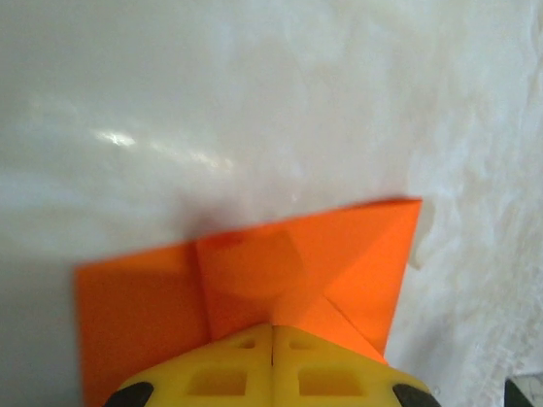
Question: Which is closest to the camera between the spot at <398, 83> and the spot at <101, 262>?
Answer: spot at <101, 262>

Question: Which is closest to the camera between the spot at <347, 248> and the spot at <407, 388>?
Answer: spot at <407, 388>

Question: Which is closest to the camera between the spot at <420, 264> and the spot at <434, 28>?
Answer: spot at <434, 28>

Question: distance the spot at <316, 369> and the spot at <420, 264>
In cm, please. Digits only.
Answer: 8.6

